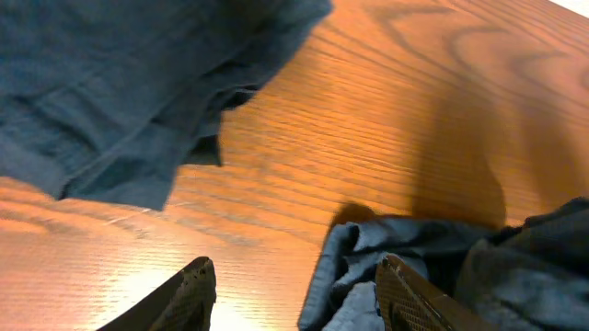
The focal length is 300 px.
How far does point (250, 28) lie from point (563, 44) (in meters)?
0.450

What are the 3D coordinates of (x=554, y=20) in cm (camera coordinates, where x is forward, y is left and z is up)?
(40.6, -35.2, 19.9)

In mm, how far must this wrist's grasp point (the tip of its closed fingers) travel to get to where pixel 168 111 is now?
131

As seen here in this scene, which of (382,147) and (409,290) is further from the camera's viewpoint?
(382,147)

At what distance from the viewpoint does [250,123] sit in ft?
0.898

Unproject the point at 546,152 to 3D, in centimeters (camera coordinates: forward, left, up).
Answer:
(39.8, -33.5, 1.8)

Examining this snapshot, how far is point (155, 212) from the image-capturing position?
0.247 m

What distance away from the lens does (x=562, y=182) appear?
1.337 ft

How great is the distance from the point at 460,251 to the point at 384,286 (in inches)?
11.30

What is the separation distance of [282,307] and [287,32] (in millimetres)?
247

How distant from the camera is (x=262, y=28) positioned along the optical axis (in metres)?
0.241

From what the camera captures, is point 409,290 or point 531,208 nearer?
point 409,290

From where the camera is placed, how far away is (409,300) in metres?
0.070

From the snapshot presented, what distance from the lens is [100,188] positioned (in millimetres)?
174

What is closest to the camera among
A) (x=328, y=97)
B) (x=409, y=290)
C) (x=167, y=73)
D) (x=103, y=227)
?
(x=409, y=290)

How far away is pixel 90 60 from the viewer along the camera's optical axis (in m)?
0.166

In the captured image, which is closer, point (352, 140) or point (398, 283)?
point (398, 283)

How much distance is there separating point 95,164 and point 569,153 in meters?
0.550

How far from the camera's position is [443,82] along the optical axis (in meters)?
0.345

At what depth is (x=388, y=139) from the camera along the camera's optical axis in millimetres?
320

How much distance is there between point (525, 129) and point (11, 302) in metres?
0.555

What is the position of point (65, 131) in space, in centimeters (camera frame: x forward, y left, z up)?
(15.0, 11.8, 1.7)

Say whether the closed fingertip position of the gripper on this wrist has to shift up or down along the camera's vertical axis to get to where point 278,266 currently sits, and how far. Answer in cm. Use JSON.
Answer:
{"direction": "down", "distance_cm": 6.0}

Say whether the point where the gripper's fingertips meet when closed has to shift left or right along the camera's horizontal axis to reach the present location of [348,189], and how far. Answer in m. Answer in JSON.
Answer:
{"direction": "right", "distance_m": 0.053}

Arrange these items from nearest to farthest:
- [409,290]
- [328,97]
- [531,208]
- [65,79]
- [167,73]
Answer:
[409,290], [65,79], [167,73], [328,97], [531,208]

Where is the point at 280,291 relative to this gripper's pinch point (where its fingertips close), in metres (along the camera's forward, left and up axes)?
(0.185, 0.015, -0.084)

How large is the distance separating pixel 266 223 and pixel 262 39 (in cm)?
16.0
